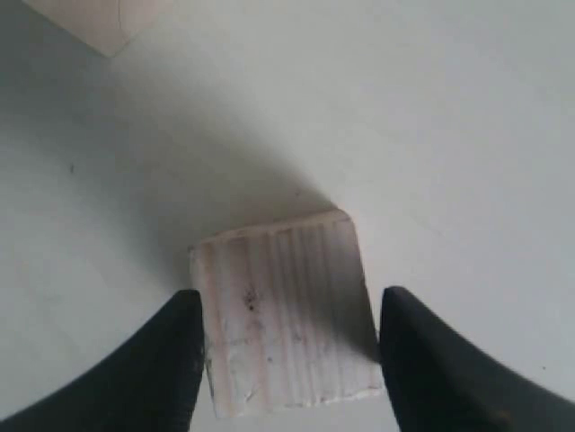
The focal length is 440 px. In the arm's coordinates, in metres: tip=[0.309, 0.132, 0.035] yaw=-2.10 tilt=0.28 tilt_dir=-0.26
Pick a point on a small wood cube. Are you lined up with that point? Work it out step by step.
Small wood cube: at (282, 316)
Spot straight below the gripper: (293, 314)
Error right in the image ≈ -0.003 m
Error up in the image ≈ -0.001 m
Image right, in the arm's axes = (cos(yaw), sin(yaw)) = (cos(-2.10), sin(-2.10)) = (-0.505, -0.863)
Image up, in the arm's axes = (-sin(yaw), cos(yaw)) = (0.863, -0.505)
Move = error right × image right + error up × image up = -0.003 × (-0.505, -0.863) + (-0.001) × (0.863, -0.505) = (0.001, 0.003) m
New position = tip + move = (0.309, 0.132) + (0.001, 0.003) = (0.310, 0.135) m
Distance to move = √(0.001² + 0.003²) = 0.003 m
Lined up (within 0.02 m)? 0.003 < 0.02, so yes
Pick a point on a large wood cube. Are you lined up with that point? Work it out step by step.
Large wood cube: at (100, 18)
Spot straight below the gripper: (293, 314)
Error right in the image ≈ -0.070 m
Error up in the image ≈ 0.090 m
Image right, in the arm's axes = (cos(yaw), sin(yaw)) = (cos(-2.10), sin(-2.10)) = (-0.505, -0.863)
Image up, in the arm's axes = (-sin(yaw), cos(yaw)) = (0.863, -0.505)
Move = error right × image right + error up × image up = -0.070 × (-0.505, -0.863) + 0.090 × (0.863, -0.505) = (0.113, 0.015) m
New position = tip + move = (0.309, 0.132) + (0.113, 0.015) = (0.422, 0.147) m
Distance to move = √(0.113² + 0.015²) = 0.114 m
Lined up (within 0.02 m)? 0.114 ≥ 0.02, so no
